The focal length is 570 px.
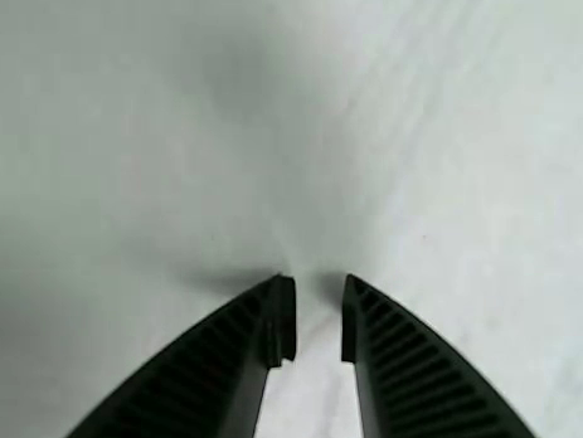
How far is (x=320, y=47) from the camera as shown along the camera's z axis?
141 millimetres

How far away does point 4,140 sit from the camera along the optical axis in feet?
0.473

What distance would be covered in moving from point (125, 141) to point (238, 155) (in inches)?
1.11

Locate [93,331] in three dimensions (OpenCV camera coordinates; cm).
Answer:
(-5.4, 3.1, 16.1)

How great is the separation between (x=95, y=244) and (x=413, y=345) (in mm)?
90

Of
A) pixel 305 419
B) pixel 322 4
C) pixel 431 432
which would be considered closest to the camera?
pixel 431 432

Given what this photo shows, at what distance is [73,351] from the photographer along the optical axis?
16.2 cm

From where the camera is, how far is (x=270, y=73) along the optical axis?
142mm

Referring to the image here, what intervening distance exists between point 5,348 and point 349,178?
0.344 ft

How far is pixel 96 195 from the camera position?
0.493 ft

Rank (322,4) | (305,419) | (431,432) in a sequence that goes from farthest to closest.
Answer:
(305,419) → (322,4) → (431,432)

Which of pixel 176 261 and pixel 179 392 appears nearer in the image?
pixel 179 392

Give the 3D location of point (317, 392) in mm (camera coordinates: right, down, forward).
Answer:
(8, 52, 171)

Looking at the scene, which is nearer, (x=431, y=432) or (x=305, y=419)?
(x=431, y=432)

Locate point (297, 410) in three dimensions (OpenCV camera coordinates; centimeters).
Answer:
(0.2, 5.8, 17.2)

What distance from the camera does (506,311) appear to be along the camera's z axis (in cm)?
16.5

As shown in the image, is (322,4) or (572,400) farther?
(572,400)

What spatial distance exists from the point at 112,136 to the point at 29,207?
2.9 cm

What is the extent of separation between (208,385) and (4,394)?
0.315ft

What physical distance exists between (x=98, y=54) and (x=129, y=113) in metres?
0.015

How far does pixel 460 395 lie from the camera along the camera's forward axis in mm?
94

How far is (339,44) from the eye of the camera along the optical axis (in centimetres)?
14.1

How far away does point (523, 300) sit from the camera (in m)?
0.164
